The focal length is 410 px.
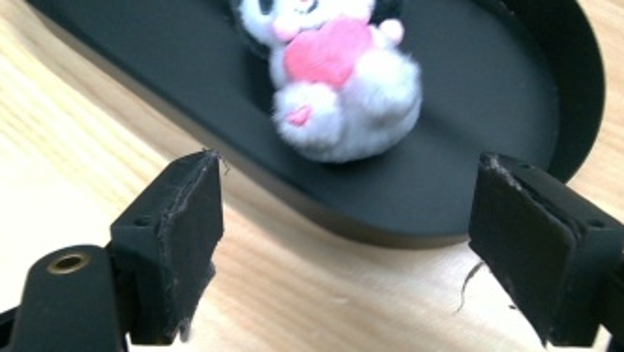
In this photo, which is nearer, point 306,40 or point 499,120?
point 306,40

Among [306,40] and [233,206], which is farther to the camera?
[233,206]

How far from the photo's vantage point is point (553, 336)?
7.2cm

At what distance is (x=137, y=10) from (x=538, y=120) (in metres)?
0.200

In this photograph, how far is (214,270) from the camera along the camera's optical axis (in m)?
0.159

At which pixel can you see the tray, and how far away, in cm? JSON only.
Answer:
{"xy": [104, 25], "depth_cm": 19.9}

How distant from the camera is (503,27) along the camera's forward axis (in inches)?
7.89

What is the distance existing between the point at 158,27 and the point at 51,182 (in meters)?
0.088

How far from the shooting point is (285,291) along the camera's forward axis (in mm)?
158

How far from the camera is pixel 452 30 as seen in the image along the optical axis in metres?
0.201

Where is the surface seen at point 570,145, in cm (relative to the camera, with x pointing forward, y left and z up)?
(16.4, -10.5, 1.3)

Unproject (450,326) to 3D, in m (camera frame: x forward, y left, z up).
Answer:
(0.155, -0.052, -0.057)

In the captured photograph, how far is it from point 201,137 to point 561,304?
140mm

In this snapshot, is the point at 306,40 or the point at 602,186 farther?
the point at 602,186

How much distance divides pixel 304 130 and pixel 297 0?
51 millimetres

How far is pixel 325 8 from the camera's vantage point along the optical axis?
14.4cm

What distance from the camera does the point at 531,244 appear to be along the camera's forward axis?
77mm

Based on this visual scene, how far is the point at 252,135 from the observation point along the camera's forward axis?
180 mm

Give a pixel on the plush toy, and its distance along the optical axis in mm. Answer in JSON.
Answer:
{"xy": [330, 53], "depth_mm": 135}
